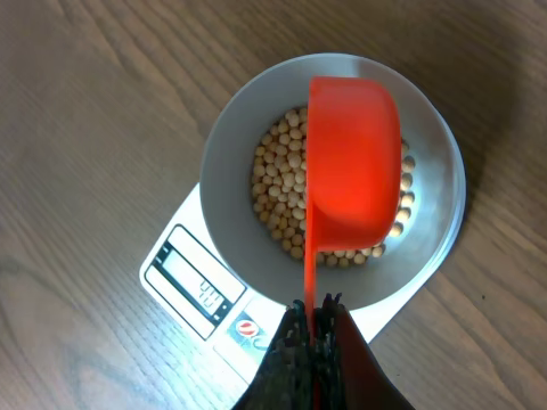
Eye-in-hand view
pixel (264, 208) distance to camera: 8.5 inches.
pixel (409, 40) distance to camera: 9.1 inches.
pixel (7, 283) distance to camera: 13.6 inches.
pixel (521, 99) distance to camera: 8.3 inches.
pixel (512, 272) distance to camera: 8.4 inches.
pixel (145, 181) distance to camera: 11.7 inches.
